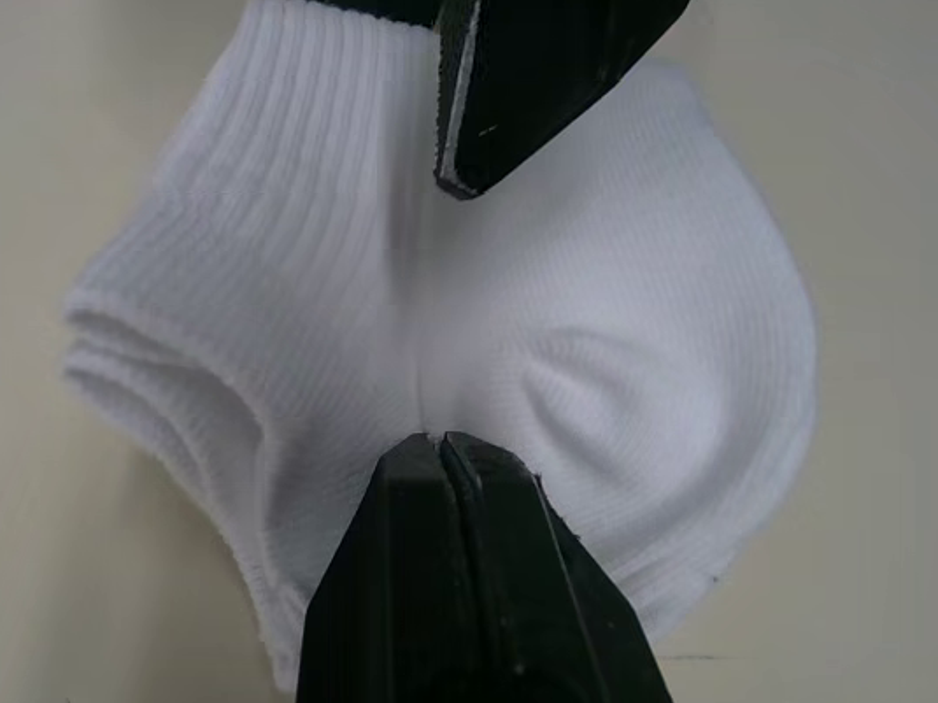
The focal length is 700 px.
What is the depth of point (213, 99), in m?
0.11
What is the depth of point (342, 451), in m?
0.09
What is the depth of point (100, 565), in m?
0.10
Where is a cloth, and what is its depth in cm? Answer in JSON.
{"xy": [297, 309], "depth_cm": 9.5}
